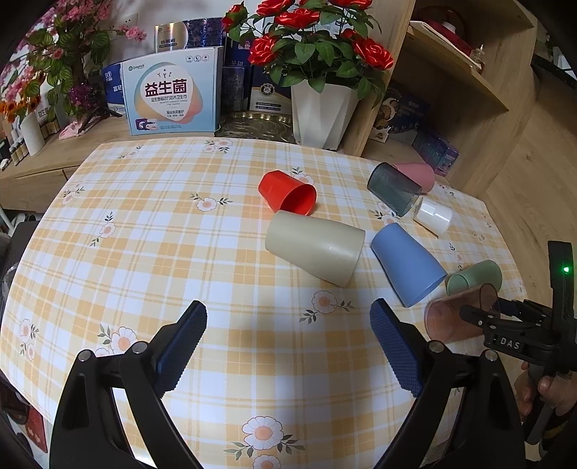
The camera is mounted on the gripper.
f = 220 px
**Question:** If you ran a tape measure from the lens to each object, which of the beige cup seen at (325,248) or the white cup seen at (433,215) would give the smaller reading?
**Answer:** the beige cup

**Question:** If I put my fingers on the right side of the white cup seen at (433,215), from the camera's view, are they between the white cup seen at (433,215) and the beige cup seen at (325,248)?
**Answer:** no

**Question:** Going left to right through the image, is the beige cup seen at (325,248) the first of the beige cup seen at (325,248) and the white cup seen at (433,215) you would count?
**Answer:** yes

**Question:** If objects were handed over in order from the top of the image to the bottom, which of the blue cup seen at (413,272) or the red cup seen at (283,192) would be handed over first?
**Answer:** the red cup

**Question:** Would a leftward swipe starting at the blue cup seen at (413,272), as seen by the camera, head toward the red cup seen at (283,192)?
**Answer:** yes

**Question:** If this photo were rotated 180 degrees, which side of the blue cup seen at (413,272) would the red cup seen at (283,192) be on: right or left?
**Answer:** right

